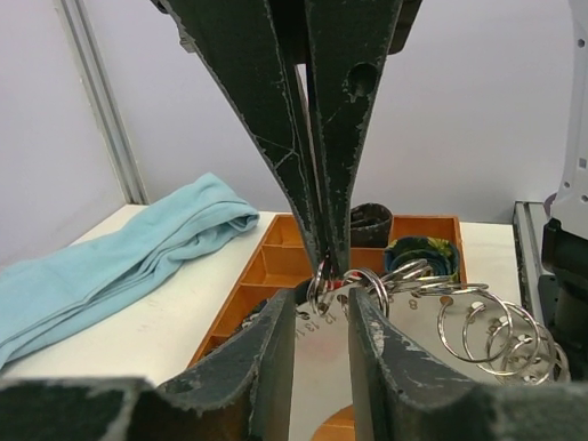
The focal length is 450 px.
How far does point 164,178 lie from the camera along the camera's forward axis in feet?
2.992

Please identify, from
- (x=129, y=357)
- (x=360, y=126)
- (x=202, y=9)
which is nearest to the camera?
(x=202, y=9)

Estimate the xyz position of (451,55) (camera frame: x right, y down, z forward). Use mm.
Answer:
(225, -235, 628)

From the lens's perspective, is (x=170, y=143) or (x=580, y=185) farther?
(x=170, y=143)

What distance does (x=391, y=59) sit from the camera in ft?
2.158

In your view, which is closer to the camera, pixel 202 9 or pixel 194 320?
pixel 202 9

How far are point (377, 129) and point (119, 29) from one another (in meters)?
0.468

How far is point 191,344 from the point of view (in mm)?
514

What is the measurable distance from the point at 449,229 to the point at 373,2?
540 millimetres

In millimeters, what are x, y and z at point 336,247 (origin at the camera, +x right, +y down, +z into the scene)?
(14, 9, 147)

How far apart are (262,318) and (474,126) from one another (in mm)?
640

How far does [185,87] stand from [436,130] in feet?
1.423

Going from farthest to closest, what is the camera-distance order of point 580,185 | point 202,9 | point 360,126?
point 580,185, point 360,126, point 202,9

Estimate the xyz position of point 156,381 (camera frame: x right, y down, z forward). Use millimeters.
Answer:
(-143, 168, 471)

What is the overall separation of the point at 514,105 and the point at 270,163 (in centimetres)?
62.1

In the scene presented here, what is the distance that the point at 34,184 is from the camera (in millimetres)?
744

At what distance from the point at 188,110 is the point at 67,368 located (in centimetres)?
48.0

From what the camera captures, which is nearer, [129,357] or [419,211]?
[129,357]

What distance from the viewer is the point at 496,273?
21.70 inches

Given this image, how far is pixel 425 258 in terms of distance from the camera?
515 mm

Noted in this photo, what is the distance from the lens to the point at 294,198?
0.439ft

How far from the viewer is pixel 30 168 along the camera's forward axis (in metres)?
0.737

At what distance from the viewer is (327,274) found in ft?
0.506
